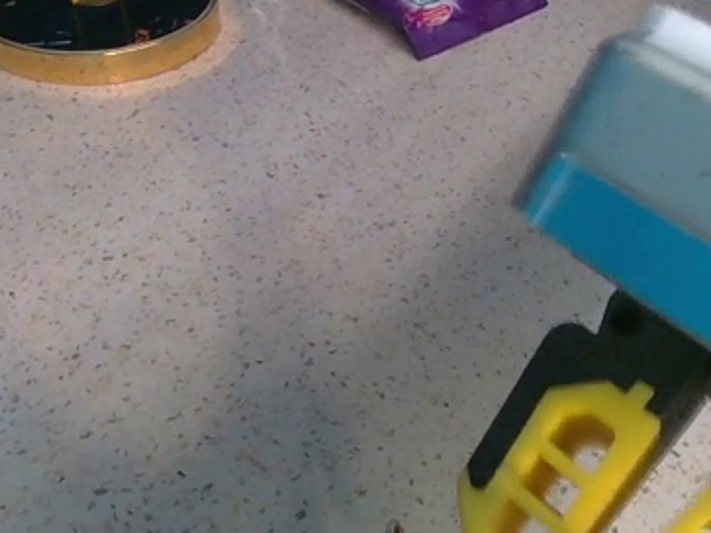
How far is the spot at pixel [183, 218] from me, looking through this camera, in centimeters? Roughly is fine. 39 centimeters
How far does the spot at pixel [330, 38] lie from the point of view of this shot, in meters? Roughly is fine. 0.52 meters
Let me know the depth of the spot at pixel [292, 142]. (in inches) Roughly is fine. 17 inches
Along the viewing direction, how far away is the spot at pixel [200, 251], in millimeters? 372 millimeters
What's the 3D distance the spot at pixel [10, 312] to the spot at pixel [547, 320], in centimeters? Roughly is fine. 24 centimeters
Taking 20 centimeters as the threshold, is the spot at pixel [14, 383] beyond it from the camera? Yes
